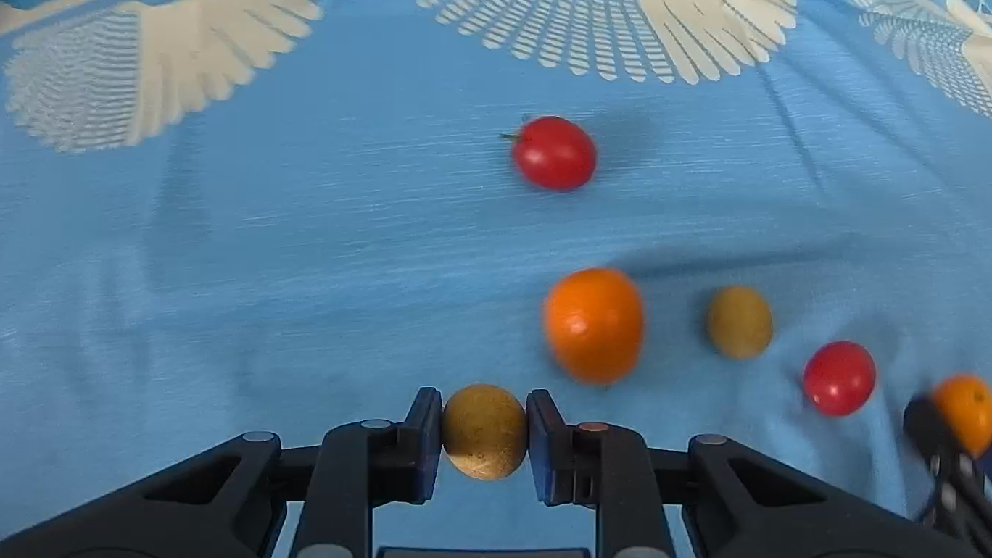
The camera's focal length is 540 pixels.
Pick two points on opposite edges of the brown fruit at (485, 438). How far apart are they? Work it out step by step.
True size ~ 2.5 cm
Edge pixels: (485, 384), (485, 480)
Size in the image = 480 - 384 = 96 px
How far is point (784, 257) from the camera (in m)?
0.205
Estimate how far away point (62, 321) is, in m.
0.195
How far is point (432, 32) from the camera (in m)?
0.262
